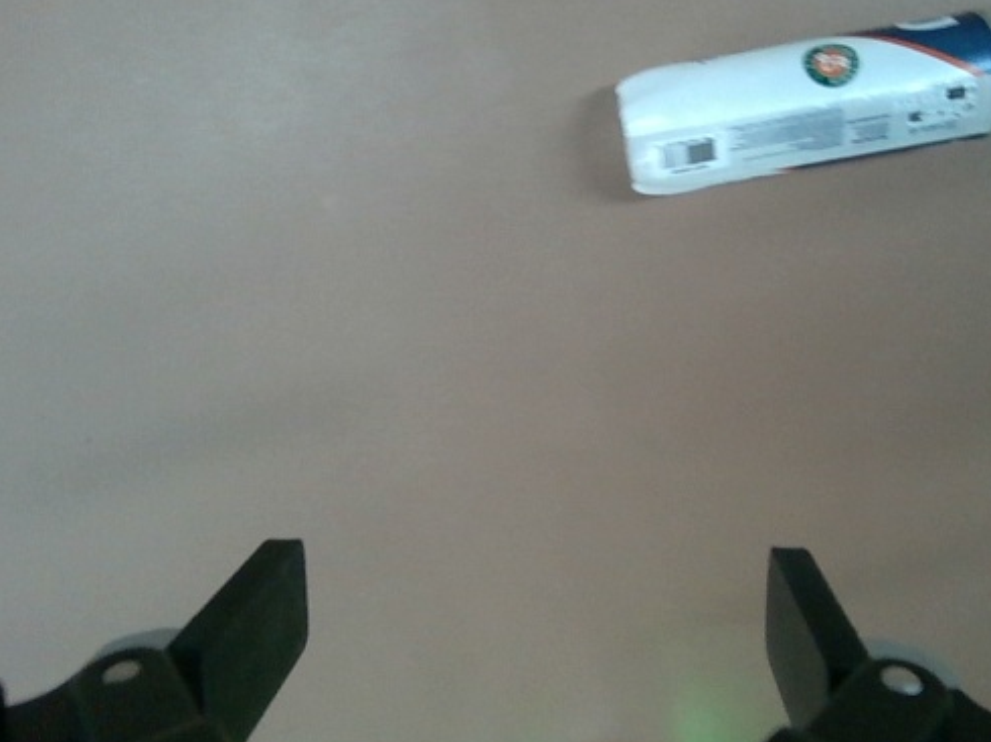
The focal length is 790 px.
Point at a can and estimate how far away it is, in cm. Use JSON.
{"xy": [911, 83], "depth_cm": 42.6}
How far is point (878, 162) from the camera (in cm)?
51.3
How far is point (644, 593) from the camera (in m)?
0.614
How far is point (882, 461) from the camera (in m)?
0.577
